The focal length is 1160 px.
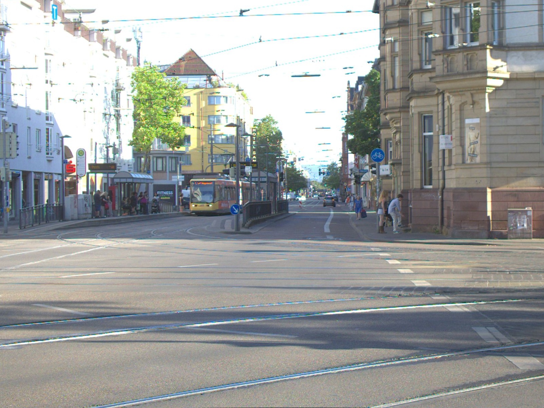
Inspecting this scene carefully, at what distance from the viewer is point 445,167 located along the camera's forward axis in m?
45.4

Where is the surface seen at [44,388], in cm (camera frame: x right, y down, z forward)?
(-176, 142, 904)

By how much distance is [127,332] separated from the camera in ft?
41.7

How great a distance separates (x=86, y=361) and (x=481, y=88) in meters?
30.3

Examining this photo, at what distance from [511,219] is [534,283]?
2014cm

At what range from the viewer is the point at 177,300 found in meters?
16.2

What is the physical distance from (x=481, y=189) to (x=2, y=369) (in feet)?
101

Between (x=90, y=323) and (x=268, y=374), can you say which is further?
(x=90, y=323)

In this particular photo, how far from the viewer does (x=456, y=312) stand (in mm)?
14412

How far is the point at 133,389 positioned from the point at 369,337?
3.60m

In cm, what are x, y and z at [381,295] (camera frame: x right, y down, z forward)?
(160, 132, 1695)

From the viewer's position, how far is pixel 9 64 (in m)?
75.5

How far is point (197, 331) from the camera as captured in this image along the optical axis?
12.8 metres

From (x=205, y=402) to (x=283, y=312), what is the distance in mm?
6190

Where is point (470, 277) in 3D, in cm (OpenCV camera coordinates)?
(346, 127, 2026)

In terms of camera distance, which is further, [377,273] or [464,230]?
[464,230]

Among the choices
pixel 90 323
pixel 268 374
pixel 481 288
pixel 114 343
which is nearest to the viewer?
pixel 268 374

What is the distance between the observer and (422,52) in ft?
157

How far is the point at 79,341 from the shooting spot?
39.3 feet

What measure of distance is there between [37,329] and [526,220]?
90.3 feet

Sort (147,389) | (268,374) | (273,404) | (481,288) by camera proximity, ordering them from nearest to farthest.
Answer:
1. (273,404)
2. (147,389)
3. (268,374)
4. (481,288)

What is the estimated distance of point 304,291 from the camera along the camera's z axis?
17.4 m

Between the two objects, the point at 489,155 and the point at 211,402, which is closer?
the point at 211,402
